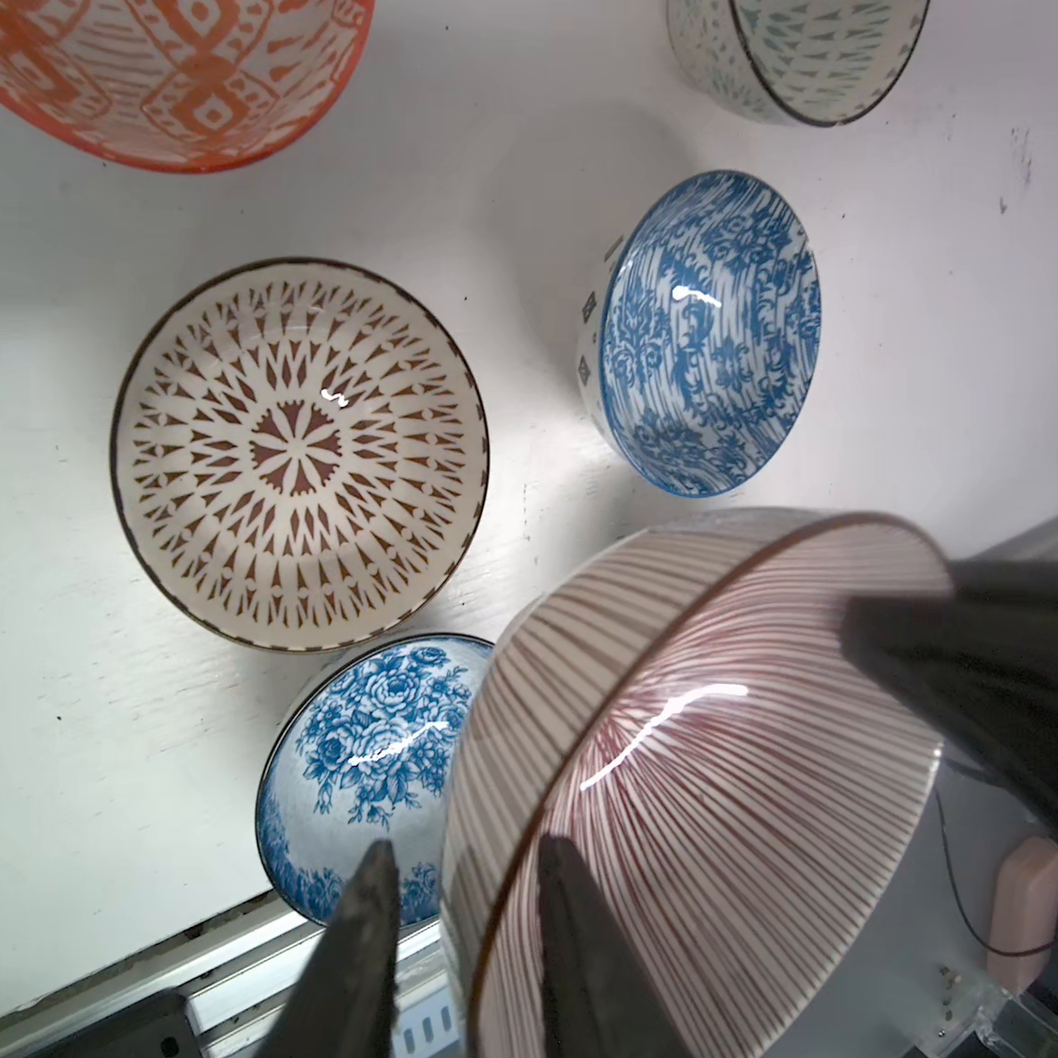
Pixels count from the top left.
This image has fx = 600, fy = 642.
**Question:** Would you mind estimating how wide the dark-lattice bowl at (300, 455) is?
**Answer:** Looks like 11.1 cm.

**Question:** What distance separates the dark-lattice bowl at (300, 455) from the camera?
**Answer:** Maybe 22.3 cm.

